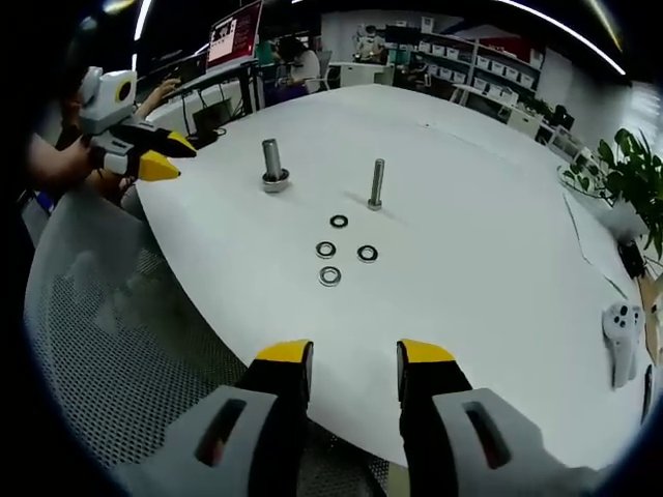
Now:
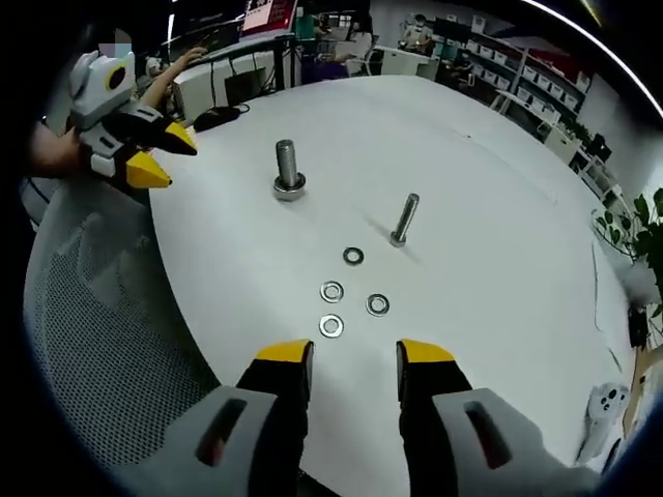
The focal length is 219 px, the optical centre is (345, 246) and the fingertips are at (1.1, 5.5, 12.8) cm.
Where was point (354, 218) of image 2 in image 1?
[335, 196]
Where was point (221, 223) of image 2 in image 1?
[218, 216]
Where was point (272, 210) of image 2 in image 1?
[262, 200]
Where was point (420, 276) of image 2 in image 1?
[400, 229]
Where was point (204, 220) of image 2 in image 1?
[202, 216]
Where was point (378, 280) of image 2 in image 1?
[364, 235]
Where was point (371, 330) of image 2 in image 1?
[365, 275]
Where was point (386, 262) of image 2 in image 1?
[368, 222]
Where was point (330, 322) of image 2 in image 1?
[327, 273]
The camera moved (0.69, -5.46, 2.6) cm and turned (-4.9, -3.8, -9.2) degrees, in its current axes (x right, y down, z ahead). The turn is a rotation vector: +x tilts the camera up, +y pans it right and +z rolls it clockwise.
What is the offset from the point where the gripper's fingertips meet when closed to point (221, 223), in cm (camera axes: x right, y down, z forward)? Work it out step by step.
Same point in image 1: (218, 216)
Lens distortion: too large to triangulate
Depth by eye ≈ 21.6 cm
Right of the camera ≈ -13.9 cm
Down from the camera ≈ -2.6 cm
From the fingertips = (right, down, depth) − fingertips = (-13.9, -2.6, 21.6) − (1.1, 5.5, 12.8) = (-15.0, -8.1, 8.8) cm
Would the fingertips close on that exact spot? no
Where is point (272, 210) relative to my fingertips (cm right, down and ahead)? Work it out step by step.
Same point in image 1: (262, 200)
Lens distortion: too large to triangulate
Depth by eye ≈ 22.9 cm
Right of the camera ≈ -8.0 cm
Down from the camera ≈ -3.9 cm
From the fingertips = (right, down, depth) − fingertips = (-8.0, -3.9, 22.9) − (1.1, 5.5, 12.8) = (-9.1, -9.4, 10.1) cm
Would the fingertips close on that exact spot? no
